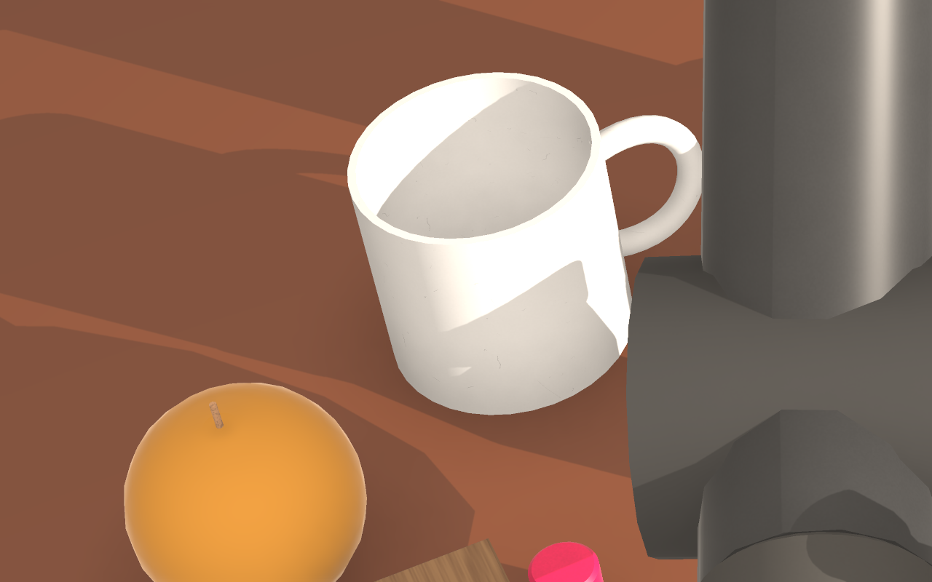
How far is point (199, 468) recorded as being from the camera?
3.256ft

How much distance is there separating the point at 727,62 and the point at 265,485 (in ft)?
0.737

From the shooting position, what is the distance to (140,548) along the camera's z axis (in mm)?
1009

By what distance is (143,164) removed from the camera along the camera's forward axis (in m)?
1.223

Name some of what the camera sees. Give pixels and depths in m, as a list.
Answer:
- mug (526, 279): 1.045 m

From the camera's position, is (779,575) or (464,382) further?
(464,382)

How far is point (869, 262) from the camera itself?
857 mm

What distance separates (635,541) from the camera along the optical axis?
1.034m

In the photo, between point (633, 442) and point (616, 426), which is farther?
point (616, 426)

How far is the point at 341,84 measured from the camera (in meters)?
1.237

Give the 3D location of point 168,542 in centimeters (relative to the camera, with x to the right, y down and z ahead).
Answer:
(-9.6, 8.2, 99.5)

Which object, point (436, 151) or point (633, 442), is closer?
point (633, 442)

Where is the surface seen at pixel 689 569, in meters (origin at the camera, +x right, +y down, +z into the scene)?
(0.074, 0.093, 1.020)

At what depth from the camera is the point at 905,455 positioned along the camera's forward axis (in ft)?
2.777

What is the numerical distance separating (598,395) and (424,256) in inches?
3.57

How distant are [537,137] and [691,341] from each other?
0.254 meters

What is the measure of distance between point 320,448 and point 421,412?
0.320 ft

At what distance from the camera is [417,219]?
112.2 centimetres
